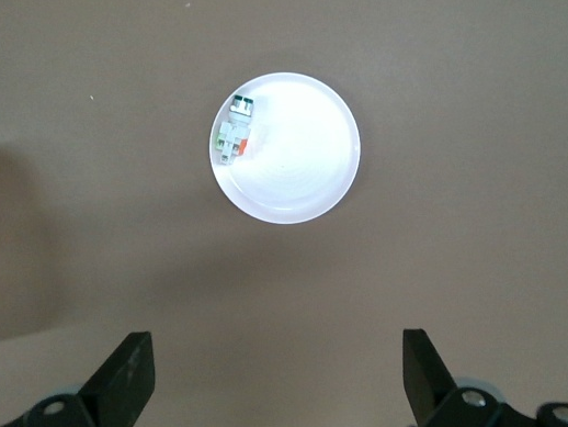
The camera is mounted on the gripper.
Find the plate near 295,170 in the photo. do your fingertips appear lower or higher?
In the photo, the fingertips appear lower than the plate near 295,170.
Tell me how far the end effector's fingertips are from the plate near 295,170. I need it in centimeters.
Distance from the fingertips to the plate near 295,170: 38.3 cm.
